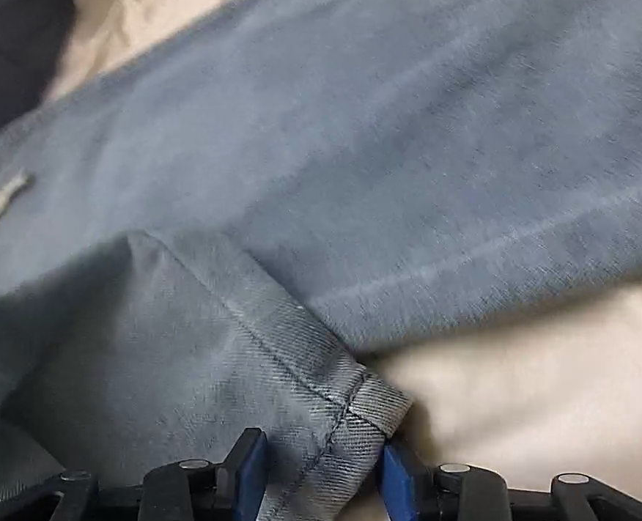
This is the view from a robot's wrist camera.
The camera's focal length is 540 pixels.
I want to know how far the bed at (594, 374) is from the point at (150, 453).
0.126 m
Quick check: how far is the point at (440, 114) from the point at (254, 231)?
0.077 m
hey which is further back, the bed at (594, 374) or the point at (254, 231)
The point at (254, 231)
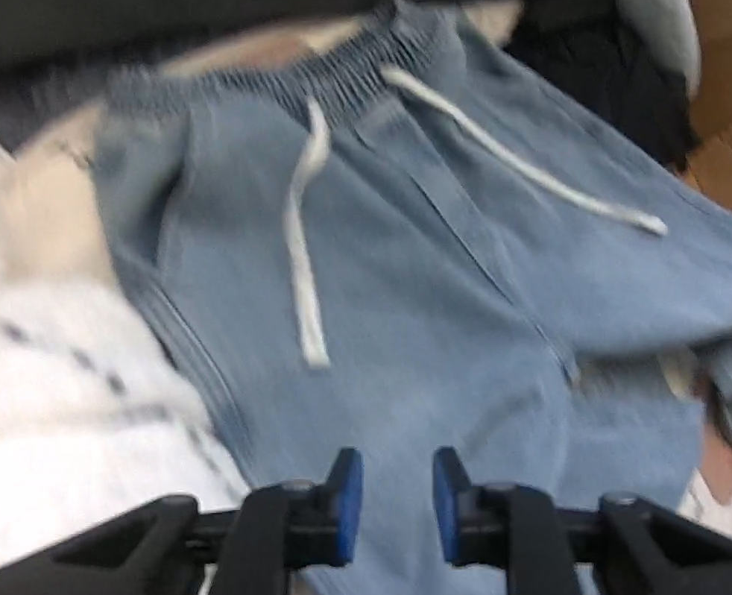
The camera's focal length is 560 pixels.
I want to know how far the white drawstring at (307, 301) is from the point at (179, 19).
0.240 m
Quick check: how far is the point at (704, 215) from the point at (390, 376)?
0.336 m
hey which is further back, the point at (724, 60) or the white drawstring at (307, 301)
The point at (724, 60)
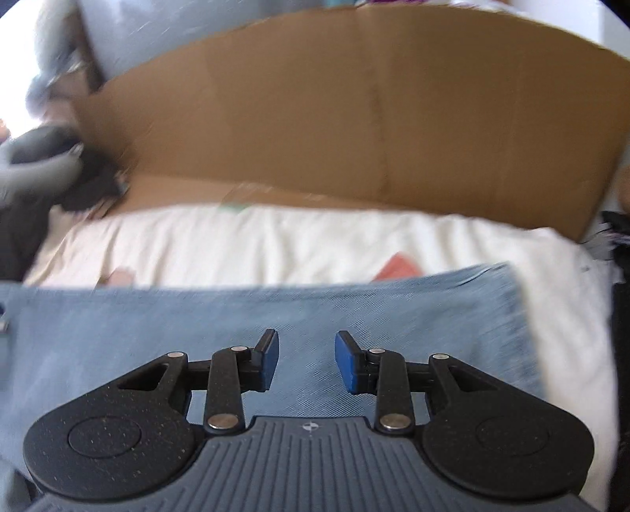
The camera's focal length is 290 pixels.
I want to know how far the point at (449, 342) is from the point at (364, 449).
0.157 m
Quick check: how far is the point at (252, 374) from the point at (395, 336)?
0.129 m
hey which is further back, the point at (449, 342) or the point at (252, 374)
The point at (449, 342)
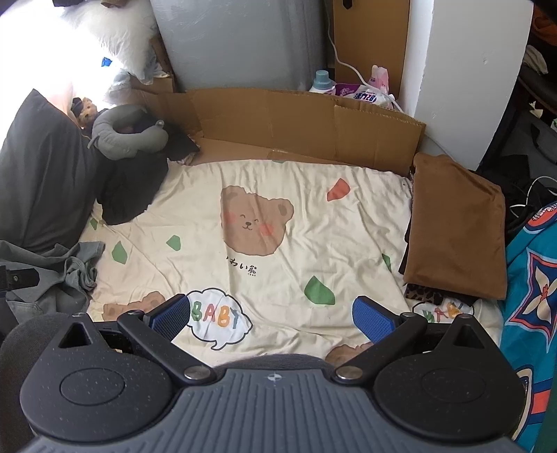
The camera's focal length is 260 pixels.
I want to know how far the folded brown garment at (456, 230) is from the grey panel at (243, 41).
0.747 m
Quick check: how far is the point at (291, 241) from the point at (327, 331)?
0.225 m
